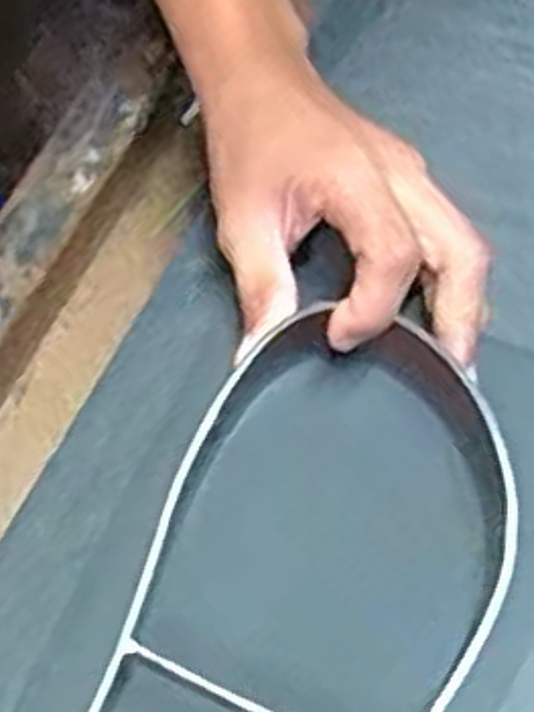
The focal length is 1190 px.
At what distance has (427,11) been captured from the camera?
0.568 m

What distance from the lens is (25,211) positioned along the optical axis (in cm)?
53.9

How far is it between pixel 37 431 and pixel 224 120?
163mm

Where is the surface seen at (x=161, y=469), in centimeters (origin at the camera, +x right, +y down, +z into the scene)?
(-4.0, 4.4, 45.0)

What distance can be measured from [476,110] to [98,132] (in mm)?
172

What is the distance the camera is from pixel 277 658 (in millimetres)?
414

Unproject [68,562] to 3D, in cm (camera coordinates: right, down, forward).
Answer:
(-7.5, 7.8, 43.8)

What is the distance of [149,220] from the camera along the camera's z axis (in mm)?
585

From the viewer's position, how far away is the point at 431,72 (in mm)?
553

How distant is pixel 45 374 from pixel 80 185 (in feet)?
0.287

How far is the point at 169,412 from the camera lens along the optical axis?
0.460 metres

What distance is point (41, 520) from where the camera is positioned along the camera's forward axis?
17.69 inches

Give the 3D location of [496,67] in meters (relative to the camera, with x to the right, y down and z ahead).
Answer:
(0.103, -0.129, 0.555)

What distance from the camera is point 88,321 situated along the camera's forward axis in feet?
1.828

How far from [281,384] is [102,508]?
0.085 meters

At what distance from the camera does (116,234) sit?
58.2 cm
